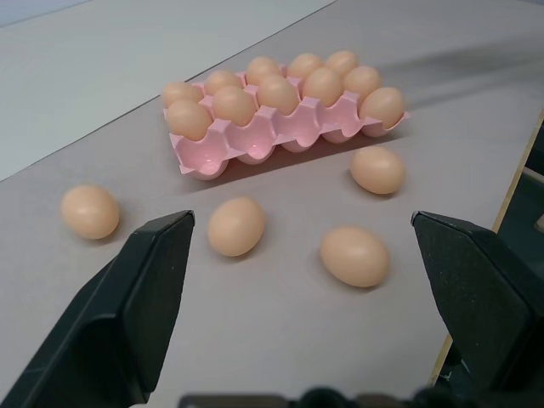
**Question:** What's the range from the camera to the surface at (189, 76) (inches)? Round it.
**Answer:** 17

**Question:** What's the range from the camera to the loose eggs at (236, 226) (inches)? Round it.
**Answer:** 9

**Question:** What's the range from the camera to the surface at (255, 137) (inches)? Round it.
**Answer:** 12

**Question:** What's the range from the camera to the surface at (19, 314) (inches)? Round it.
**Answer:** 9

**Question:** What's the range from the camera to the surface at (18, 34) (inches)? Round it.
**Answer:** 22

